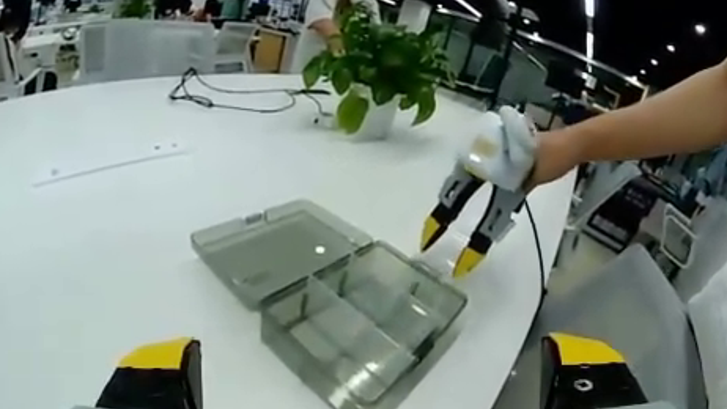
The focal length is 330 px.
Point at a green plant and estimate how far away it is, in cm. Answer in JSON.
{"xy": [394, 60], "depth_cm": 65.5}
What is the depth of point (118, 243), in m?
0.285
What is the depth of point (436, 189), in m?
0.628
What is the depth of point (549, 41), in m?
4.307
